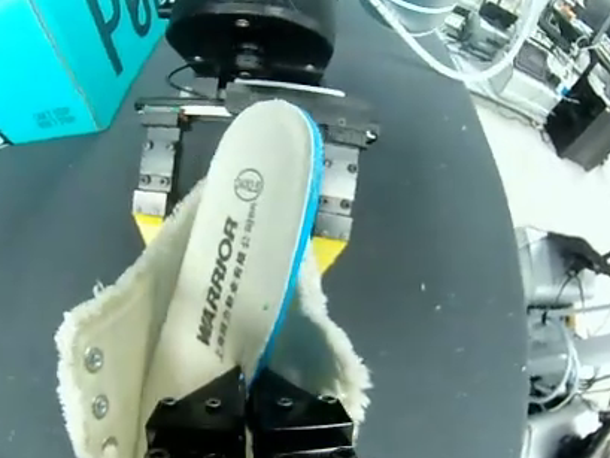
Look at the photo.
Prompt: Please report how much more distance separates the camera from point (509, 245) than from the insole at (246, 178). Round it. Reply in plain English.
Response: Around 13 cm deeper.

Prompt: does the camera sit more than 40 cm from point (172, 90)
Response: No

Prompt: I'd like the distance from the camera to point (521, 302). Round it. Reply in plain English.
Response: I'd estimate 21 cm.

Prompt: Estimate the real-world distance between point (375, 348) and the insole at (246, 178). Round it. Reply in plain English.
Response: The distance is about 14 cm.

